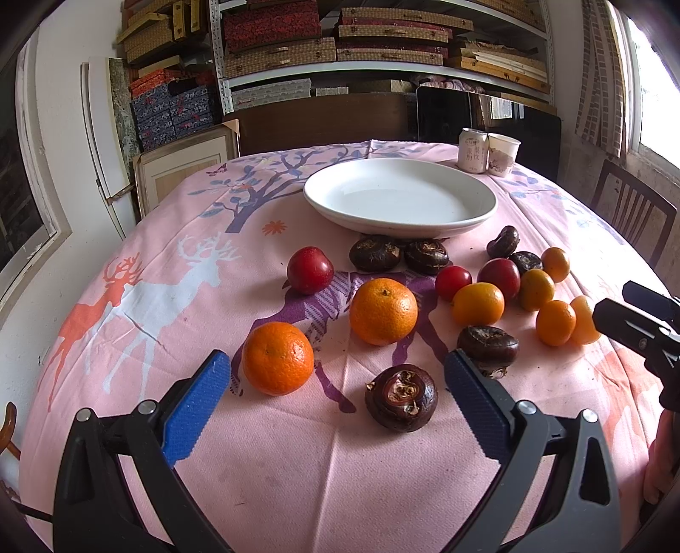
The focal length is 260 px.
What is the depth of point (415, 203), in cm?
33.4
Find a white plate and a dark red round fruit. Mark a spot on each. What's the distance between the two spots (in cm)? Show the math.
White plate: at (400, 198), depth ≈ 34.5 cm
Dark red round fruit: at (310, 269), depth ≈ 20.6 cm
Difference across the image ≈ 15.1 cm
Depth difference = 34.5 - 20.6 = 13.9 cm
Total distance = √(difference across the image² + depth difference²) = √(15.1² + 13.9²) = 20.5 cm
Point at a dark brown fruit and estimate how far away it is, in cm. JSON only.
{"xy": [426, 256], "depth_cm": 22.3}
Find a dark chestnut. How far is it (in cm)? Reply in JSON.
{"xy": [402, 394], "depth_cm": 13.0}
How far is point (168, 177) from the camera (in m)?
1.081
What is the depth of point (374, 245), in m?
0.238
